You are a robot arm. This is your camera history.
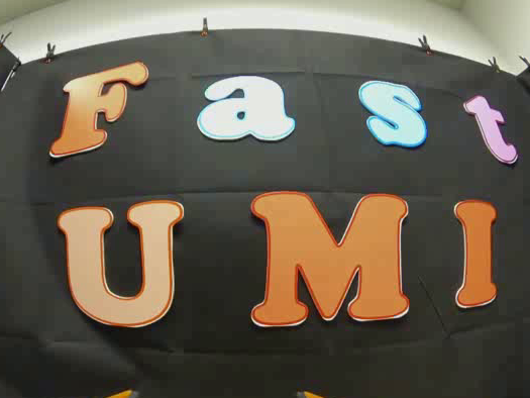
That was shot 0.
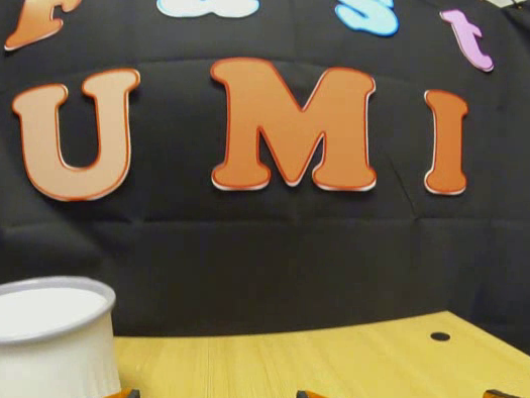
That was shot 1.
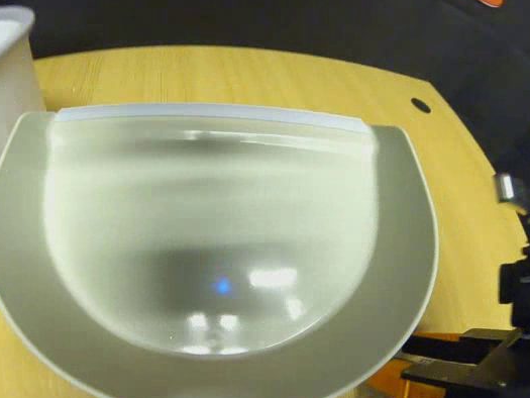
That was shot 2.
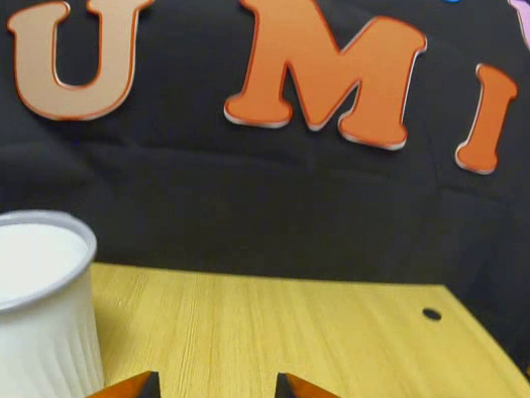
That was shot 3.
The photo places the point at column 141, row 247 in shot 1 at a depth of 0.547 meters.
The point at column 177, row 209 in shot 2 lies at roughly 0.158 meters from the camera.
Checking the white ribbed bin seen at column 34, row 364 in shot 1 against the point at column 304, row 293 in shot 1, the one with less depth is the white ribbed bin seen at column 34, row 364 in shot 1.
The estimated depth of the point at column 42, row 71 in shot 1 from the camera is 0.495 meters.
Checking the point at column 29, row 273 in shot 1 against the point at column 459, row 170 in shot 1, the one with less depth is the point at column 29, row 273 in shot 1.
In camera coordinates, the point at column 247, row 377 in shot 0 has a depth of 0.521 meters.
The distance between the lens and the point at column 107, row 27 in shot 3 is 0.279 meters.
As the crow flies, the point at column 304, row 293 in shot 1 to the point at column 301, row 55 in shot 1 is 0.550 meters.
